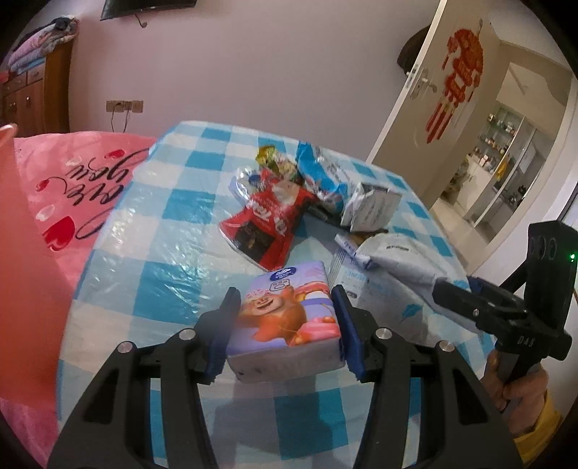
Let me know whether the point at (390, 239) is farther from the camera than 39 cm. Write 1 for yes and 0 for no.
0
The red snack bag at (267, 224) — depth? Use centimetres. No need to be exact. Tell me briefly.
I'd estimate 22 cm.
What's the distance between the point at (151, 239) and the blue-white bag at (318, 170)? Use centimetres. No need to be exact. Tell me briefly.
Somewhere around 20 cm.
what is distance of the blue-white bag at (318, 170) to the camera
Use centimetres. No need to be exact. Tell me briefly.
Looks like 26 cm.
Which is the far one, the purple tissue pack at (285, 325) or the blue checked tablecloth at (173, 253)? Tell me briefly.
The blue checked tablecloth.
